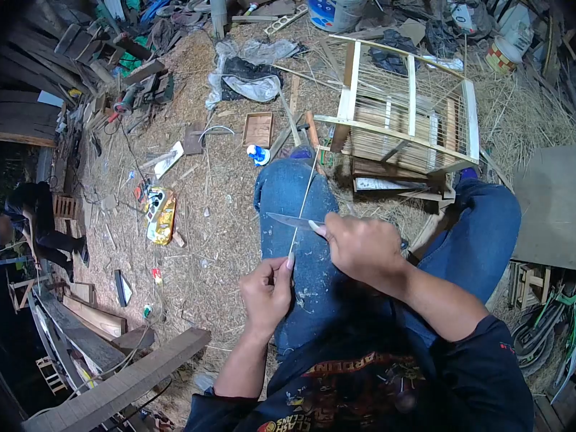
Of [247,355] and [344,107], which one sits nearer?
[247,355]

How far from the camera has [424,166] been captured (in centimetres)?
52.0

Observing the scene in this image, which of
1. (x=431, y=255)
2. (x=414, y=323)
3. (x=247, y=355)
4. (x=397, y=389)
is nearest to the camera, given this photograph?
(x=397, y=389)

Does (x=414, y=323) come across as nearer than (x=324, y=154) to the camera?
Yes

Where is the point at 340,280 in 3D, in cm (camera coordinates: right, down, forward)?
(9.9, 12.1, 39.7)

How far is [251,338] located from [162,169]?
1013 mm

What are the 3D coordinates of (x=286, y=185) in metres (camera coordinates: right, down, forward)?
(-0.002, -0.048, 0.343)

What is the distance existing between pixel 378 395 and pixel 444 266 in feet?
0.91

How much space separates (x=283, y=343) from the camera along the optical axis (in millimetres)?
432

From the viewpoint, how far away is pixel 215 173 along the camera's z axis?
0.93 m

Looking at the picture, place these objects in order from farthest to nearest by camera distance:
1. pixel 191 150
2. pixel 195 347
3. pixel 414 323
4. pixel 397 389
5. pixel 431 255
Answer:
pixel 191 150, pixel 195 347, pixel 431 255, pixel 414 323, pixel 397 389

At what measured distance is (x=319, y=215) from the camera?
34.6cm

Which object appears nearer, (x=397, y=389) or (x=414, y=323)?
(x=397, y=389)

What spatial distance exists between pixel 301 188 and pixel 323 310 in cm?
21.9

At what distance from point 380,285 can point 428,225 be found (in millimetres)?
598

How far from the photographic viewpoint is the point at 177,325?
97.4cm

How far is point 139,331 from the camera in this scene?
942mm

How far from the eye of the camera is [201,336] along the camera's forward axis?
837 mm

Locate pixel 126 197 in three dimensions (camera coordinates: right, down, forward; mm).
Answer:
(-1000, -119, 1109)

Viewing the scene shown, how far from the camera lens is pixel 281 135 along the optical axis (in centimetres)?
86.2

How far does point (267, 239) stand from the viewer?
0.37 meters

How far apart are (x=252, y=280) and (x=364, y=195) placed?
53.8 cm

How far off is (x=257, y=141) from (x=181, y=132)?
417 mm
